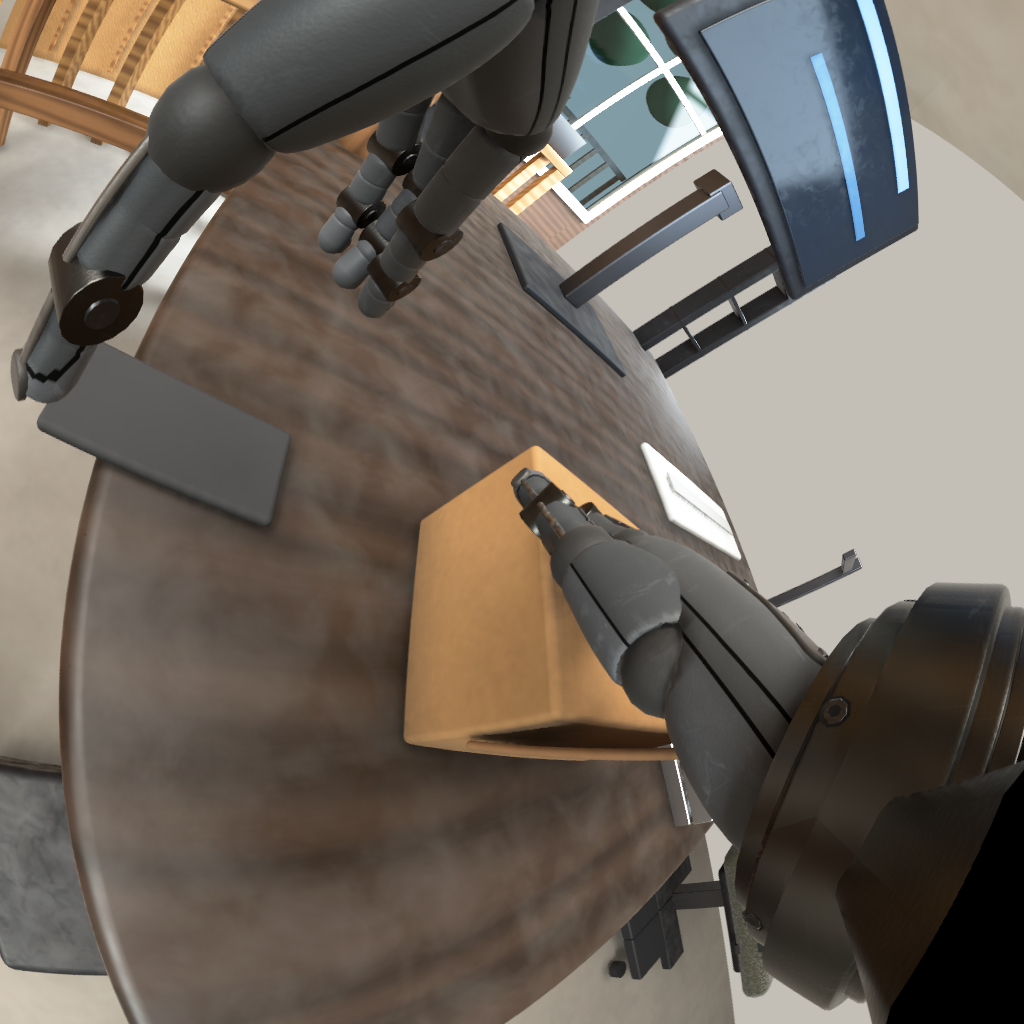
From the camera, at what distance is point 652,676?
0.240 feet

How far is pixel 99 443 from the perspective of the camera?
0.134m

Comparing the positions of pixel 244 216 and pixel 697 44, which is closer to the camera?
pixel 244 216

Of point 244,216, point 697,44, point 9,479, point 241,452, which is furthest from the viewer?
point 9,479

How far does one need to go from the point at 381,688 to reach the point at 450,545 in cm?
8.6

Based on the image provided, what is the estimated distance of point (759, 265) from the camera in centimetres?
125.8

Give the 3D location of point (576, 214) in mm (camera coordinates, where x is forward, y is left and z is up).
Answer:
(2337, -397, 1831)

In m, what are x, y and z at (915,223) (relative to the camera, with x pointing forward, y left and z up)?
(0.635, -1.017, 0.727)

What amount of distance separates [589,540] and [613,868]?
31.2cm

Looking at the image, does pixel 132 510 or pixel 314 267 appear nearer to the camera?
pixel 132 510

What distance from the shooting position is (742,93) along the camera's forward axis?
43.5 centimetres

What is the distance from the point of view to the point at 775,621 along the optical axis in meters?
0.069

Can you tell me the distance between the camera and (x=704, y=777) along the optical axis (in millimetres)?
55

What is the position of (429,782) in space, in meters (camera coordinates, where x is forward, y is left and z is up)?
(0.201, 0.043, -0.139)

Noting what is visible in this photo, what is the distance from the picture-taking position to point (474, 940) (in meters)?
0.161

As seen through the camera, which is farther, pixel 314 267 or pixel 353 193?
pixel 314 267

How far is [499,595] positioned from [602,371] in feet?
2.463

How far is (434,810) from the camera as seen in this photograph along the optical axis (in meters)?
0.194

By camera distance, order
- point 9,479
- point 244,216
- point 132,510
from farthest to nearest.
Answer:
point 9,479 > point 244,216 > point 132,510

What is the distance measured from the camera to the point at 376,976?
0.387 feet

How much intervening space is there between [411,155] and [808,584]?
81.5cm

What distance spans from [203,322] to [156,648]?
0.188m

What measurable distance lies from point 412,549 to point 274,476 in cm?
9.7
